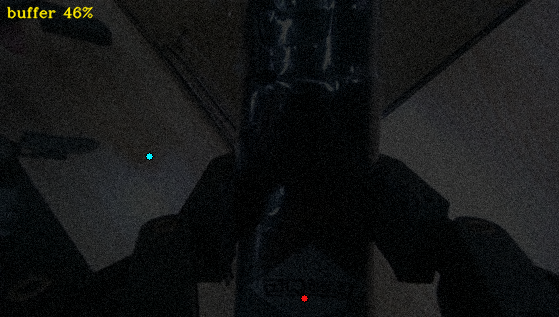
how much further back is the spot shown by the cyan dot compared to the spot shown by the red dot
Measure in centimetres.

15.5

